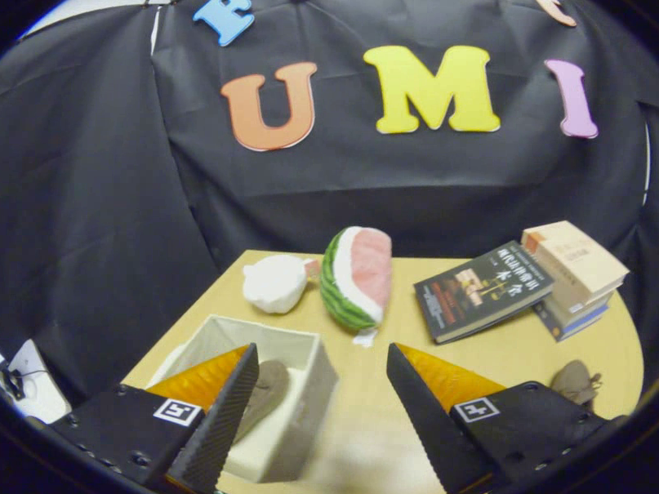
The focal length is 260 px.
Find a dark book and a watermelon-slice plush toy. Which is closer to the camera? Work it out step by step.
Dark book: pixel (469, 296), depth ~ 44.2 cm
Watermelon-slice plush toy: pixel (357, 260), depth ~ 50.7 cm
Depths: 44.2 < 50.7
Closer to the camera: dark book
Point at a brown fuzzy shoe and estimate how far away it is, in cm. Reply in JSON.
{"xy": [273, 378], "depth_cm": 35.6}
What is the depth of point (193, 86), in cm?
72.5
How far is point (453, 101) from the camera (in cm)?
57.7
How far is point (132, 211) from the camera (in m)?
0.751
